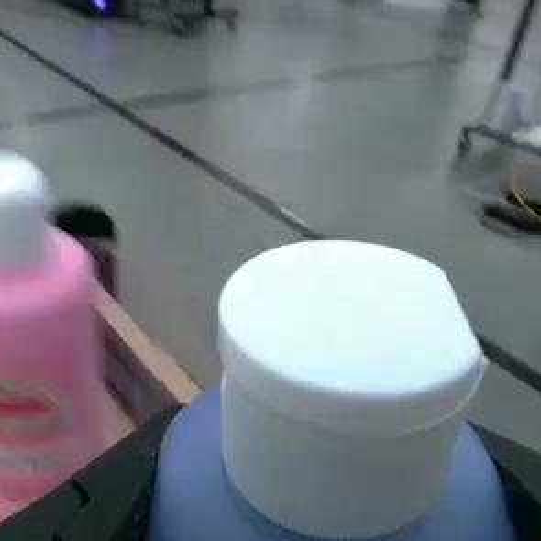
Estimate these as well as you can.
A person stands in front of the camera, facing it. Which of their hands, left or right, is nearer to the pink bottle at (6, 276)?
right
Should I advise someone starting from the white cap at (353, 362) to search to the left in the image for the pink bottle at (6, 276)?
yes
Advising a photographer using on-camera flash on two matching objects: which risks being overexposed, the pink bottle at (6, 276) or the white cap at (353, 362)?
the white cap
Assuming the pink bottle at (6, 276) and the white cap at (353, 362) were identical in real size, which would cover more pixels, the pink bottle at (6, 276) or the white cap at (353, 362)?
the white cap
If this photo were rotated 180 degrees, which would then sit nearer the top edge, the white cap at (353, 362) or the pink bottle at (6, 276)?
the white cap
Which side edge, right or left, would the white cap at (353, 362) leave the frame through if it took the longest horizontal path out?
left
